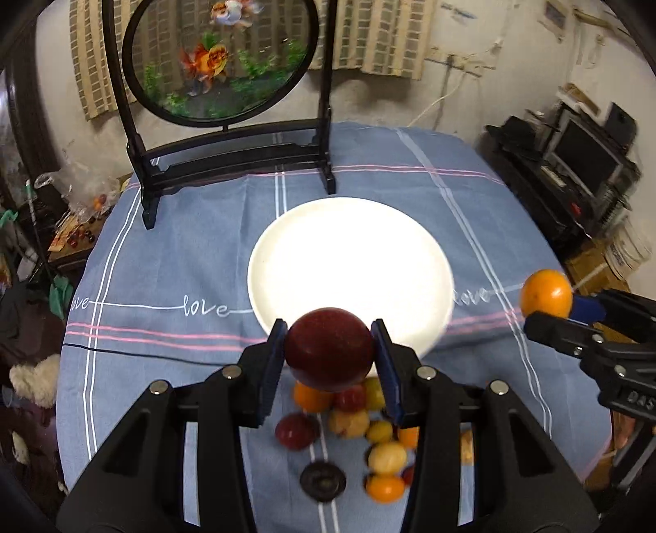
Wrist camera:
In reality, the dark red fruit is 3.8 centimeters wide.
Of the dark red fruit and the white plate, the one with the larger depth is the white plate.
